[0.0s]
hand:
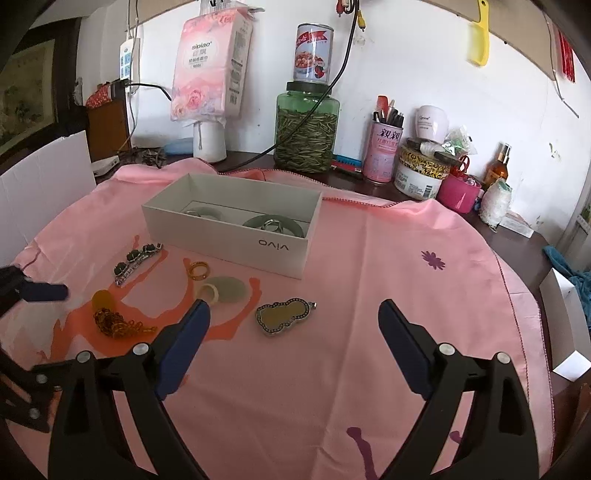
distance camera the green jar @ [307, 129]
14.4 inches
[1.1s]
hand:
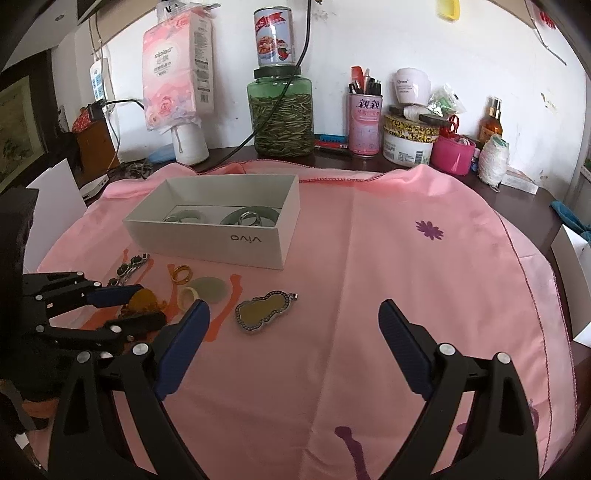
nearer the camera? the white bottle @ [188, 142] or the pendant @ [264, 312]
the pendant
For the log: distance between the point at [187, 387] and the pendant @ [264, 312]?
3.2 inches
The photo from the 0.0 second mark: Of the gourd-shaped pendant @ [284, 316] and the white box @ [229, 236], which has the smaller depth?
the gourd-shaped pendant
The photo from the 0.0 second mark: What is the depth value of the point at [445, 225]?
11.5 inches
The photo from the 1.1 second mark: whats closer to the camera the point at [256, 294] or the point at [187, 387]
the point at [187, 387]
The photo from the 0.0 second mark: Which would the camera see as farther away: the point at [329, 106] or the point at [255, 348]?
the point at [329, 106]
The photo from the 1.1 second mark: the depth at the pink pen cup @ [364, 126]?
13.8 inches
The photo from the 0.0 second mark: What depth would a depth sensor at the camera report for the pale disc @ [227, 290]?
7.5 inches
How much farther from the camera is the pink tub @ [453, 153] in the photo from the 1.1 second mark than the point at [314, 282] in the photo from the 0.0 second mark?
4.4 inches
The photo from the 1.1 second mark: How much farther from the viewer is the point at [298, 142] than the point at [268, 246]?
7.7 inches
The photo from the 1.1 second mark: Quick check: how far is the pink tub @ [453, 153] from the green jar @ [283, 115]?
12.4 inches
